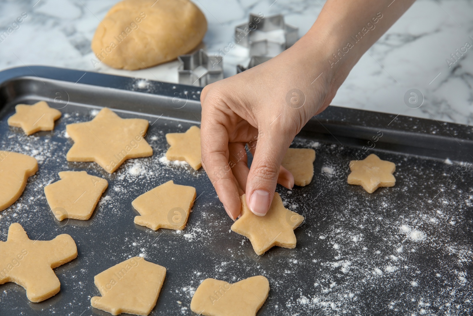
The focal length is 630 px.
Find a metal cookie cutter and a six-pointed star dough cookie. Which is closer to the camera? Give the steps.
Metal cookie cutter: at (199, 68), depth ≈ 63.6 cm
Six-pointed star dough cookie: at (108, 139), depth ≈ 53.6 cm
Comparison: 53.6 < 63.6
Answer: six-pointed star dough cookie
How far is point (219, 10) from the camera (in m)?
0.718
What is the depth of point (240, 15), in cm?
71.3
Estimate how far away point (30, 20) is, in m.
0.713
